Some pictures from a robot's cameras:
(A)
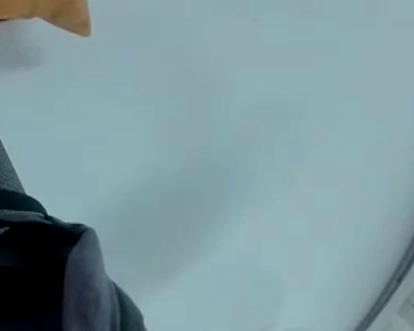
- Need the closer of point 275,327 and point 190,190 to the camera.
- Of point 275,327 and point 190,190, the shallower in depth is point 190,190.
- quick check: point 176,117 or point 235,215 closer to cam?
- Of point 176,117 and point 235,215, the one in front from the camera's view is point 176,117.
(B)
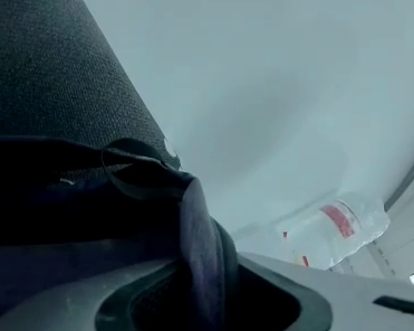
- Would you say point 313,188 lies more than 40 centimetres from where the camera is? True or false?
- true
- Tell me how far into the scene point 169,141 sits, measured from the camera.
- Point 169,141 lies at roughly 35.7 centimetres from the camera.
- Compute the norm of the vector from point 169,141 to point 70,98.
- Measured in 3D, the distance from point 169,141 to point 70,98 is 20.4 centimetres.
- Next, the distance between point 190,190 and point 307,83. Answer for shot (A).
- A straight line from point 190,190 to point 307,83 would be 29.6 centimetres long.
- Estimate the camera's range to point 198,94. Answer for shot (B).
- The camera sees point 198,94 at a depth of 30.8 centimetres.
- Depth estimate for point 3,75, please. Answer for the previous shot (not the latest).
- In camera coordinates, point 3,75 has a depth of 22.3 centimetres.
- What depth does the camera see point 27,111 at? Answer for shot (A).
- The depth of point 27,111 is 24.9 centimetres.
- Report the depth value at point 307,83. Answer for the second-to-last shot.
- From the lens, point 307,83 is about 47.3 centimetres away.
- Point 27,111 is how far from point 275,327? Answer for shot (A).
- Straight-line distance, point 275,327 to point 27,111: 97.4 centimetres.
